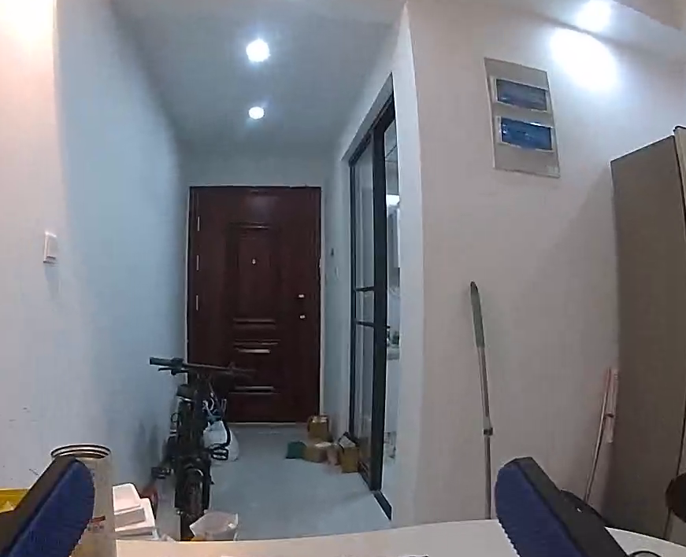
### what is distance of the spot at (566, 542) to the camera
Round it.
Approximately 8 cm.

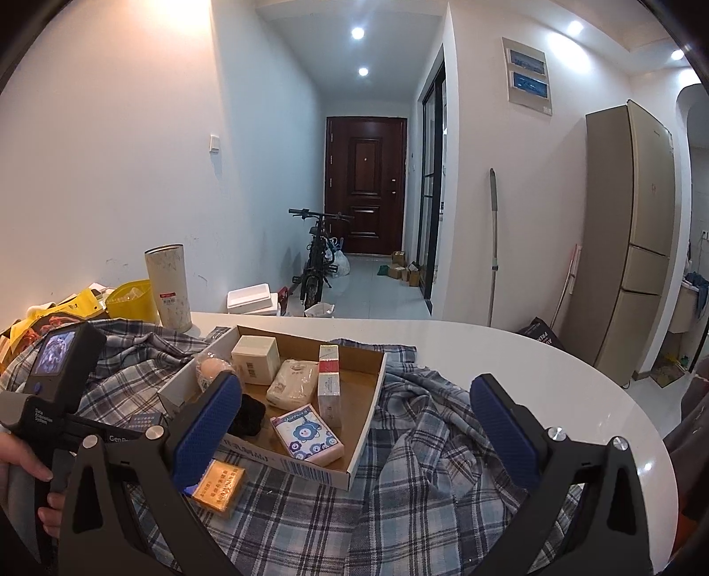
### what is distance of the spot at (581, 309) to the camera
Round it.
Approximately 130 cm.

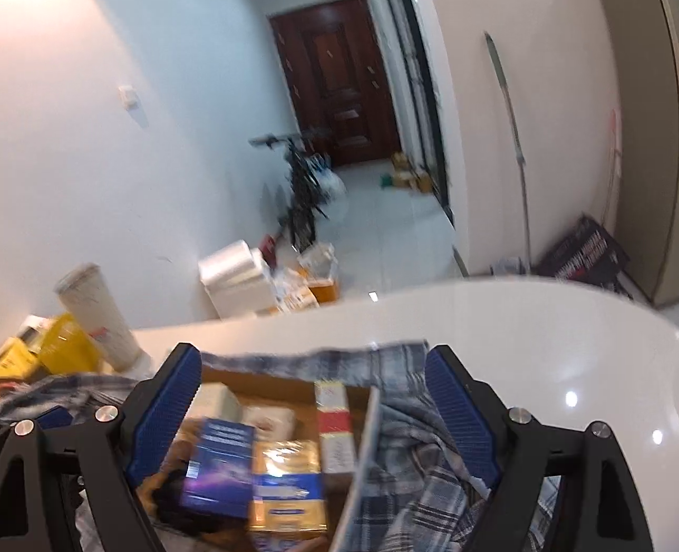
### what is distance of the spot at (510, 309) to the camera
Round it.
Approximately 39 cm.

